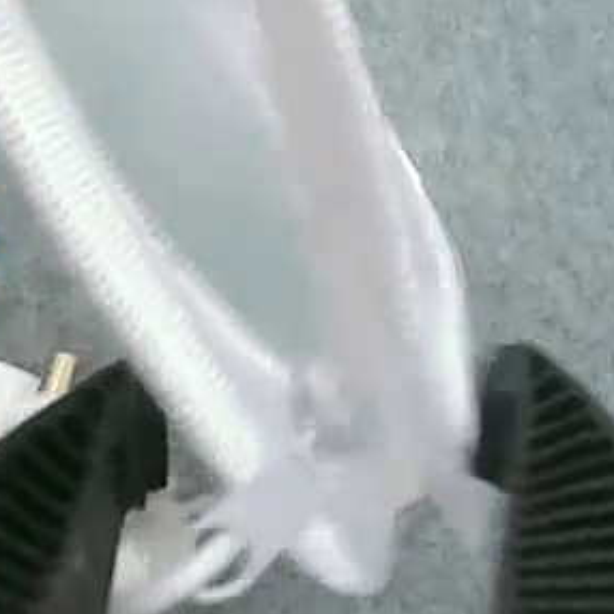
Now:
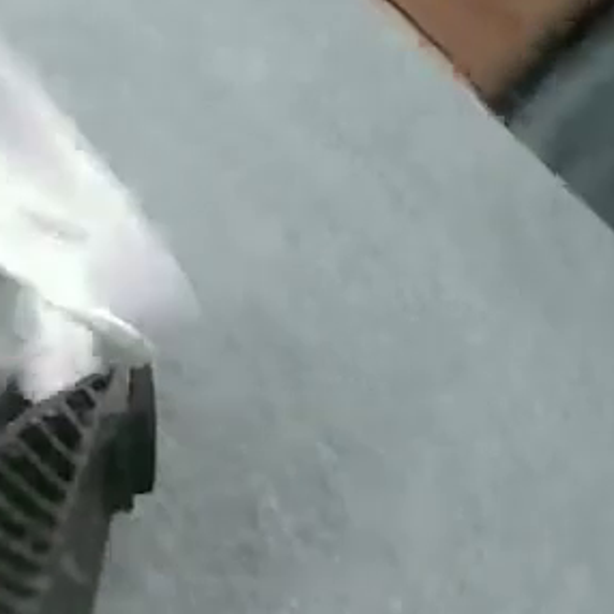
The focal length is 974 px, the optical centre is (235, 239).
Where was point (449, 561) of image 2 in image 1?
hidden
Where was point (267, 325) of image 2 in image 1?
[457, 211]
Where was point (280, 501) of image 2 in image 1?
hidden
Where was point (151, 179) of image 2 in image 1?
out of view
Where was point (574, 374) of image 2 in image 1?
out of view
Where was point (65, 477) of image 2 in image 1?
on the gripper
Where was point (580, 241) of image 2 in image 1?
out of view
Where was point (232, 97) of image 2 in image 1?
out of view
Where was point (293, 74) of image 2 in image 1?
out of view
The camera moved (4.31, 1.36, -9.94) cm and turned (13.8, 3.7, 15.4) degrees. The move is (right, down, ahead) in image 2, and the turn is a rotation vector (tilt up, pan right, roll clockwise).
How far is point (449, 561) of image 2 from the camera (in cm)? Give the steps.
In image 1: hidden, so can't triangulate
Estimated depth ≈ 39.5 cm
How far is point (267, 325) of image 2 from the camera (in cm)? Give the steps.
In image 1: (457, 211)
Lens distortion: small
Corrected for the turn = (457, 211) rotated by (-13.8, -3.7, -15.4) degrees = (411, 394)
Disparity in x = 411 - 267 = 144 px
Pixels from centre = 411 - 235 = 176 px
Depth = (focal length · move right - pixels from centre · move ahead) / disparity = (974 · 4.31 - 176 · (-9.94)) / 144 = (4197.94 - (-1749.44)) / 144 = 5947.38 / 144 = 41.3 cm
